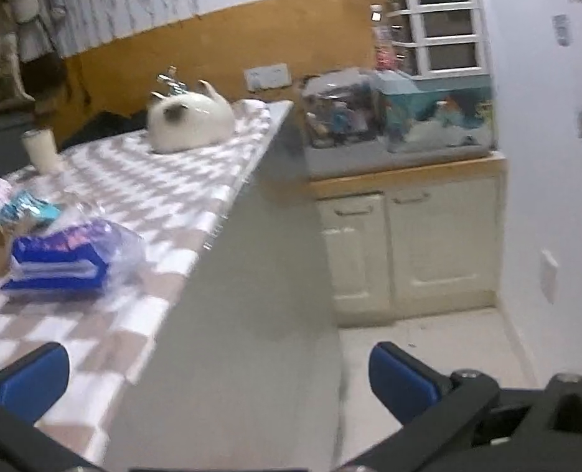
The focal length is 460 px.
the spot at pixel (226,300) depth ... 435 mm
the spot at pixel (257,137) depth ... 772 mm
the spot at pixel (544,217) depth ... 963 mm
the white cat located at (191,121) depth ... 816 mm
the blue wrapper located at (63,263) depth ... 336 mm
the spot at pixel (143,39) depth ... 1729 mm
